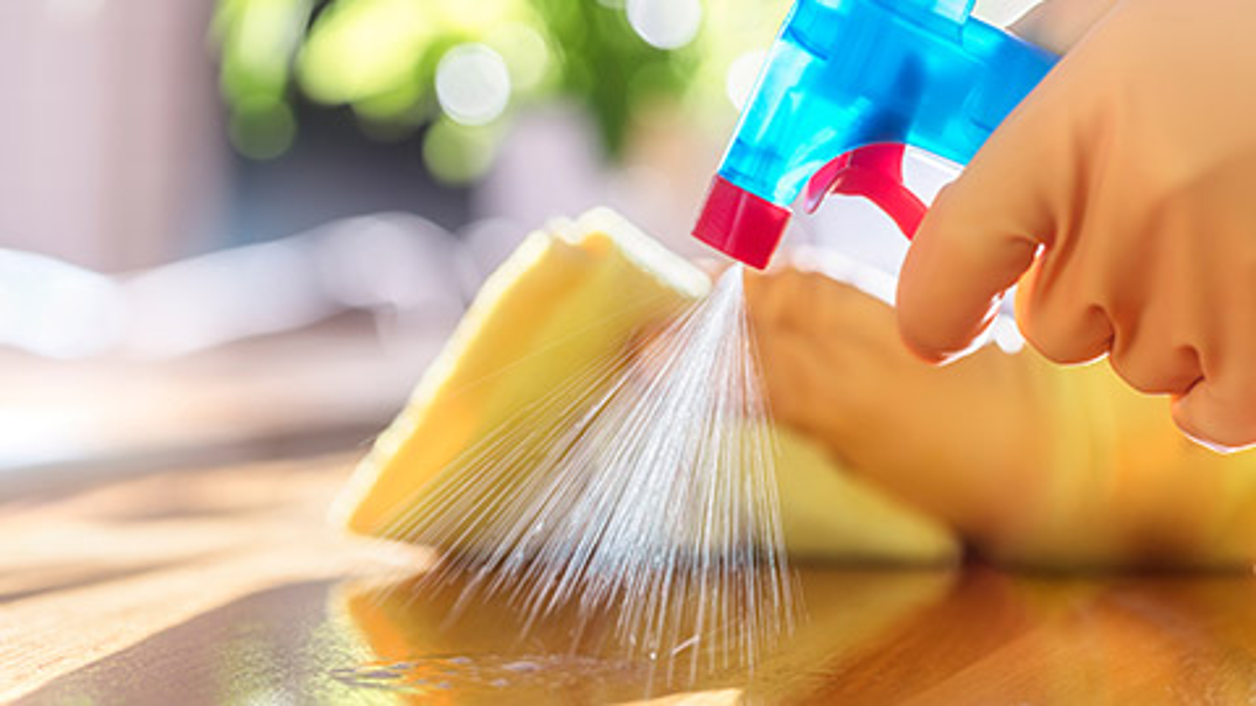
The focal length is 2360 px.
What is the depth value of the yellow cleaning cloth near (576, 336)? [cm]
Estimated at 65.3 cm.

